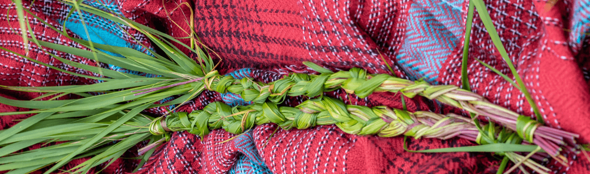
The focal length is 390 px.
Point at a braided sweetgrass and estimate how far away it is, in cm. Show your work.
Location: (394, 86)
Edges: (208, 74), (576, 136)
Span in pixels = sqrt((576 - 208)^2 + (136 - 74)^2) = 373 px
Real span ≈ 26.0 cm
Depth = focal length * real span / span in pixels = 390 * 26.0 / 373 = 27.2 cm
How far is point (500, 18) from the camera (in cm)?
24.8
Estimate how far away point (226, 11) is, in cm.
36.3
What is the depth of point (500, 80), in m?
0.244
